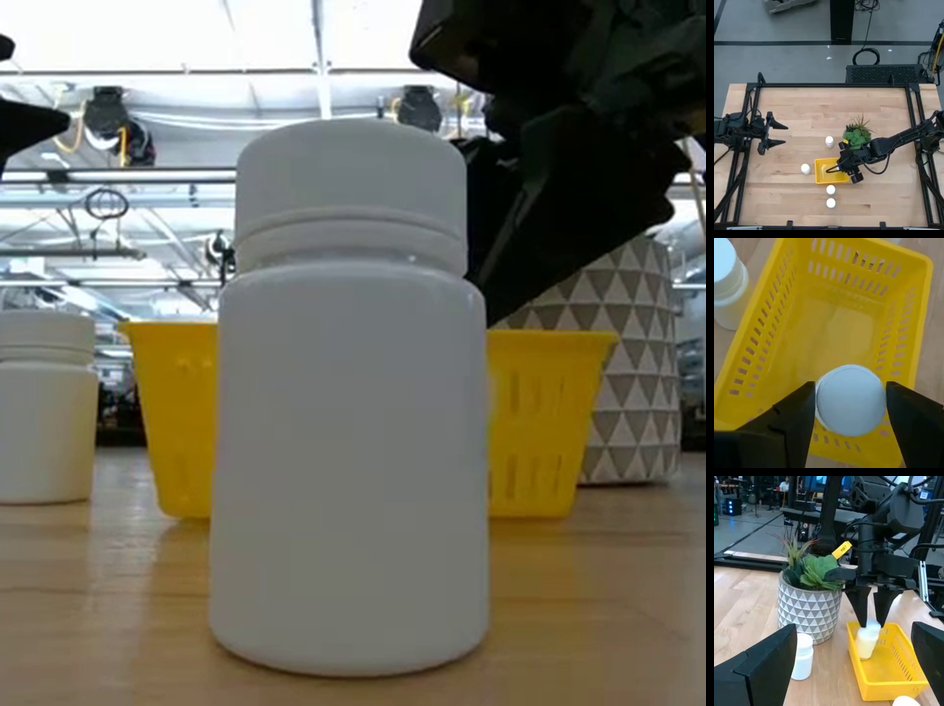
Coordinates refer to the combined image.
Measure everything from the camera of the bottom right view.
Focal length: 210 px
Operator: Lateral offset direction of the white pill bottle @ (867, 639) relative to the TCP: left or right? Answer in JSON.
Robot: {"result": "right"}
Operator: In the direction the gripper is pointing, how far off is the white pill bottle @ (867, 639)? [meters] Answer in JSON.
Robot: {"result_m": 0.236}
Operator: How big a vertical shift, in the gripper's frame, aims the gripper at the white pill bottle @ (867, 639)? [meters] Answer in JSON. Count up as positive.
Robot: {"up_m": -0.158}
